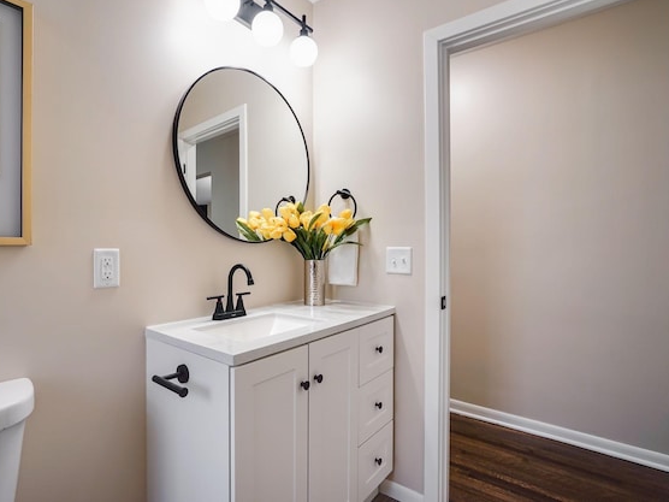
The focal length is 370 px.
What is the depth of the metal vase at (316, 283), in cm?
171.5
